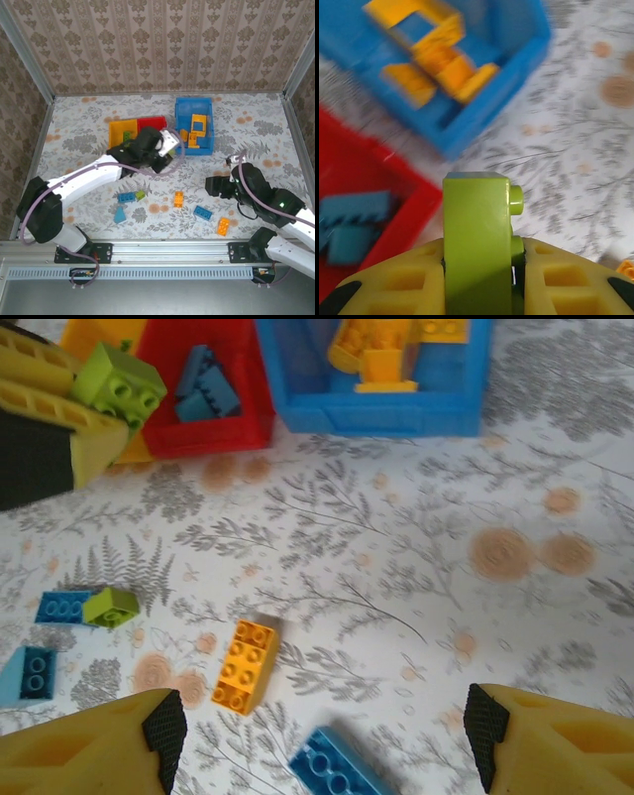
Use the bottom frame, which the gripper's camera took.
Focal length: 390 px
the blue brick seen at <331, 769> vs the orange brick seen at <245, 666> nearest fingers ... blue brick
